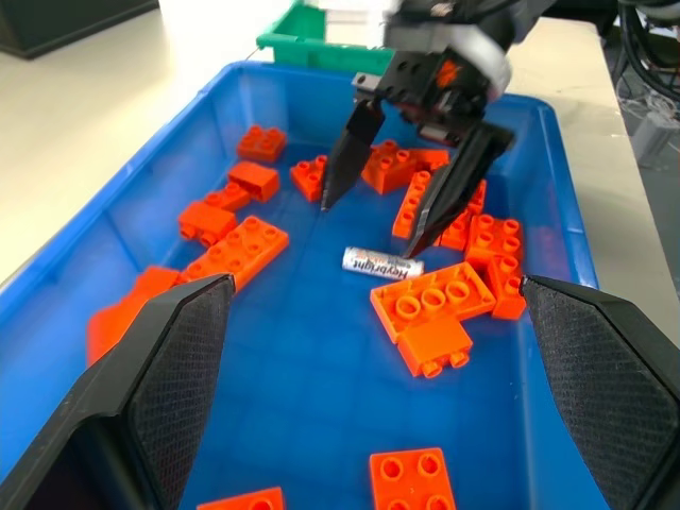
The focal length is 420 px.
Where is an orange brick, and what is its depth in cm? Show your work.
Pixel: (409, 480)
Opposite edges: (372, 485), (448, 478)
Size in the image = √((448 − 372)² + (485 − 478)²) = 76 px
True size ≈ 2.9 cm
Distance from the camera = focal length × true size / size in the image = 420 × 2.9 / 76 = 16.0 cm
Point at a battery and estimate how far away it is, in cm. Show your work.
Pixel: (359, 260)
Opposite edges: (343, 257), (422, 273)
Size in the image = √((422 − 343)² + (273 − 257)²) = 81 px
True size ≈ 4.4 cm
Distance from the camera = focal length × true size / size in the image = 420 × 4.4 / 81 = 22.8 cm
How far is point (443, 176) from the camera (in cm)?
20.5
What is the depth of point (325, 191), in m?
0.254
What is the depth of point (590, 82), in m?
0.445
